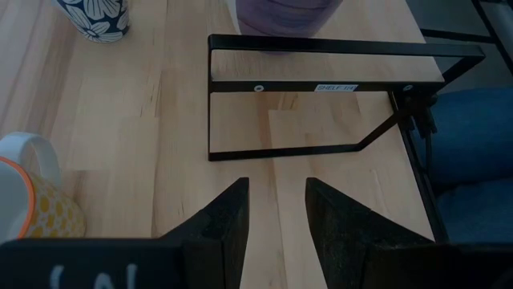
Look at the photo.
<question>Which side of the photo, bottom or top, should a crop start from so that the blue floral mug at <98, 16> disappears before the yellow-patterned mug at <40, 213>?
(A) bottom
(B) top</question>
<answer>(B)</answer>
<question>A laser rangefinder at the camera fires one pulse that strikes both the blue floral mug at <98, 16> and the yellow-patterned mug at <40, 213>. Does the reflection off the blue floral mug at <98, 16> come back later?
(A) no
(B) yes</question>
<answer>(B)</answer>
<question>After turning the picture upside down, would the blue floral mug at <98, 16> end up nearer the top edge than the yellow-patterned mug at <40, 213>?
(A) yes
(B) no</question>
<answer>(B)</answer>
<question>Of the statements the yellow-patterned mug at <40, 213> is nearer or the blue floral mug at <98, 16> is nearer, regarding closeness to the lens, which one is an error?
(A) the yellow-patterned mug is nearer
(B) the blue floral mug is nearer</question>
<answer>(B)</answer>
